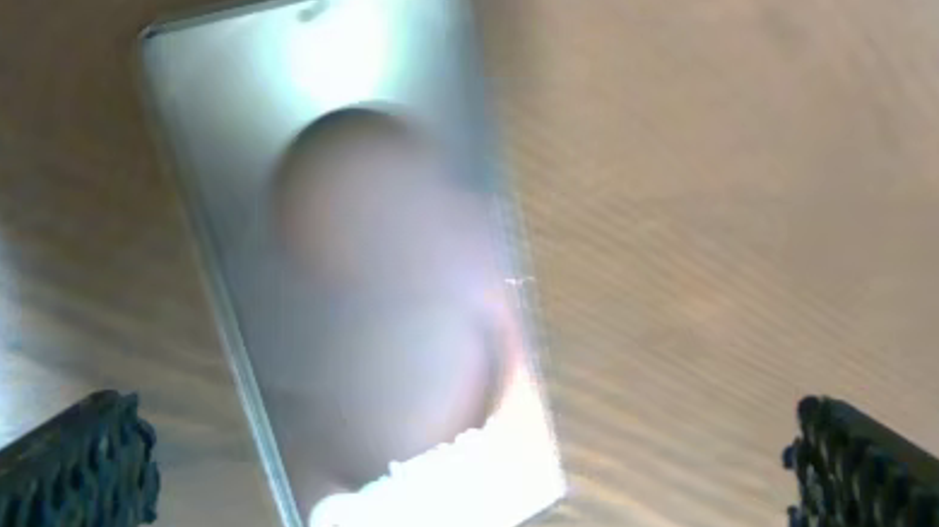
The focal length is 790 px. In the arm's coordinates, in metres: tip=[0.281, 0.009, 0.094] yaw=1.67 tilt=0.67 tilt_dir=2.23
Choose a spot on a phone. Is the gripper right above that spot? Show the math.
Phone: pixel (316, 83)
Spot straight below the gripper: (236, 262)
Offset right in the picture ~ 0.018 m
Offset up in the picture ~ 0.041 m
Picture right, in the arm's axes = (cos(yaw), sin(yaw)) = (cos(1.67), sin(1.67)) = (-0.099, 0.995)
Picture up, in the arm's axes = (-sin(yaw), cos(yaw)) = (-0.995, -0.099)
Move = offset right * picture right + offset up * picture up = 0.018 * (-0.099, 0.995) + 0.041 * (-0.995, -0.099) = (-0.043, 0.014) m
New position = tip + move = (0.281, 0.009) + (-0.043, 0.014) = (0.238, 0.023) m
Distance to move = sqrt((-0.043)**2 + 0.014**2) = 0.045 m
Lined up (within 0.02 m)? 0.045 >= 0.02, so no
